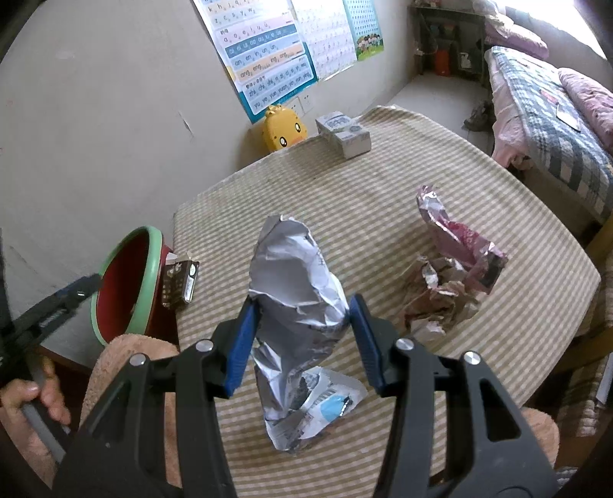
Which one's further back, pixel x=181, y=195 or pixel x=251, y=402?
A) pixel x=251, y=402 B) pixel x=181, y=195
B

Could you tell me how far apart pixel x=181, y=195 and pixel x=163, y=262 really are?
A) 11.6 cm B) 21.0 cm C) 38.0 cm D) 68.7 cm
C

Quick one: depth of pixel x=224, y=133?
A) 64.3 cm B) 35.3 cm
A

